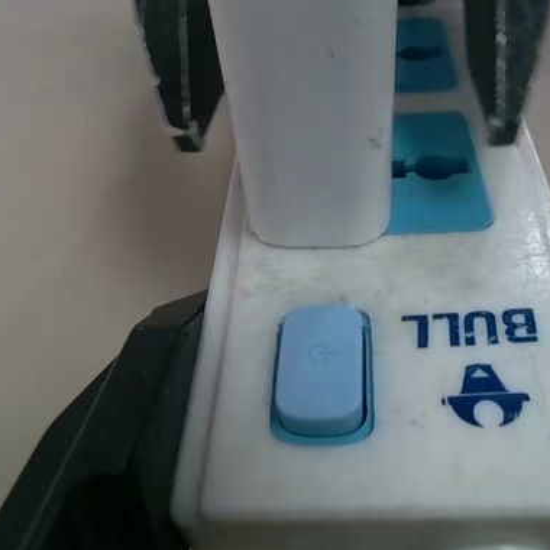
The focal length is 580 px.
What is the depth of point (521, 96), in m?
0.080
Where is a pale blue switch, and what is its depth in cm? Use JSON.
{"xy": [320, 381], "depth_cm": 7.1}
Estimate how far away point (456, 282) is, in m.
0.084
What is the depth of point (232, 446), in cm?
7.0
